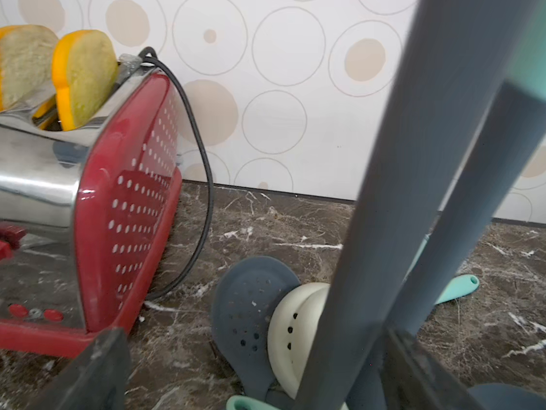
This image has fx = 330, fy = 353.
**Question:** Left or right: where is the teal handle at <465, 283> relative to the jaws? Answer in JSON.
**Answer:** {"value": "right"}

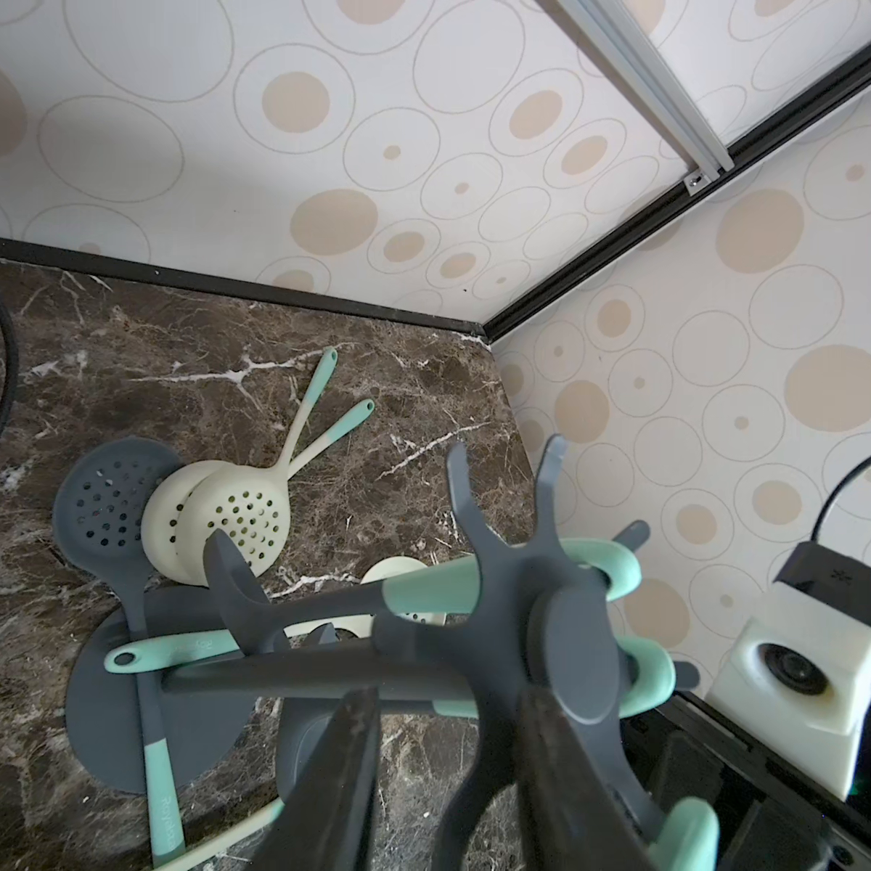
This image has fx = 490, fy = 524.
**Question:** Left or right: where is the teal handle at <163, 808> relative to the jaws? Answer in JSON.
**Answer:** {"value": "left"}

